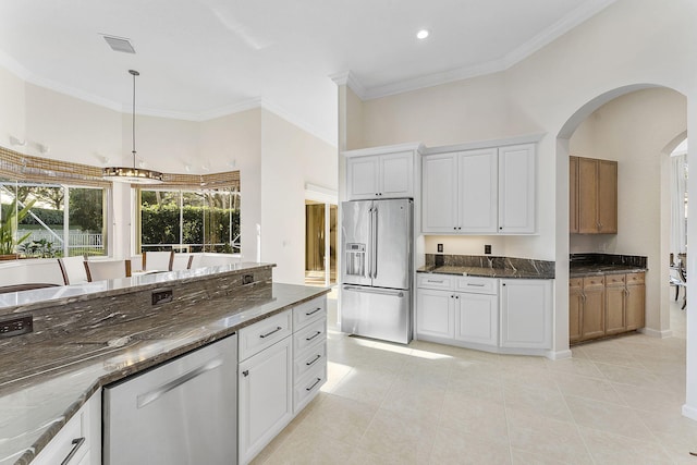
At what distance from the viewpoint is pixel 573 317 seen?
3605mm

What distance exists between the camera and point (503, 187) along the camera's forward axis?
11.4 feet

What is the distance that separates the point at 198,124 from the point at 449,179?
182 inches

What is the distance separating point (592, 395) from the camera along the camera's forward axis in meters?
2.52

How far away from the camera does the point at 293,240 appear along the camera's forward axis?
5.74m

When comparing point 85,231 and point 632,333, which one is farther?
point 85,231

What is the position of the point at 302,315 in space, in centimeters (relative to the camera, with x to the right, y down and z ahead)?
(-33, 60, 220)

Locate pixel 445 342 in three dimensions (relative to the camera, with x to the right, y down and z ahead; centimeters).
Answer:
(115, 130, 361)

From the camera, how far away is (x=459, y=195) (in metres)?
3.71

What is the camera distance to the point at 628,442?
1.97 metres

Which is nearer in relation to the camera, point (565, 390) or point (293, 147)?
point (565, 390)

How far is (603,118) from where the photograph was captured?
4309mm

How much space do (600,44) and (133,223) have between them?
6.88m

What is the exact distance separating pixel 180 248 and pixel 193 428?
4.90 metres

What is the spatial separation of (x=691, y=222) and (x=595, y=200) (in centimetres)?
207

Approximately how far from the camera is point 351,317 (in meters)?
3.93

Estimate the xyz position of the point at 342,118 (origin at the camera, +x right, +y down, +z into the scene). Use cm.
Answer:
(-8, -157, 420)

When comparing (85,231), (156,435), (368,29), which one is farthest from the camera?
(85,231)

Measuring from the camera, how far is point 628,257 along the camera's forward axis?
411cm

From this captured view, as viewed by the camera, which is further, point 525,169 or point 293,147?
point 293,147

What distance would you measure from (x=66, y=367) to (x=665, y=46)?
4146mm

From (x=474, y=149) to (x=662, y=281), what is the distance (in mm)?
2957

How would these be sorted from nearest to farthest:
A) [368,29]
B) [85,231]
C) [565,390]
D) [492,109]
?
[565,390] → [368,29] → [492,109] → [85,231]
